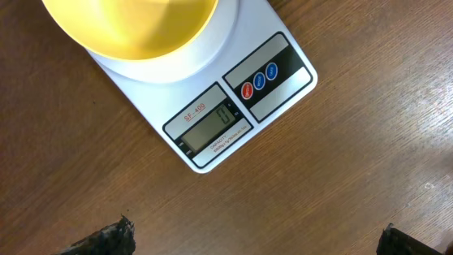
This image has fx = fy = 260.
Prompt: If a crop mistakenly cut the part of the pale-yellow bowl seen at [128, 29] out of the photo, which half was kept, right or left?
Response: right

Prompt: To find the pale-yellow bowl seen at [128, 29] in a copy of this photo flipped top-to-bottom, should you look on the left or right?
Response: left

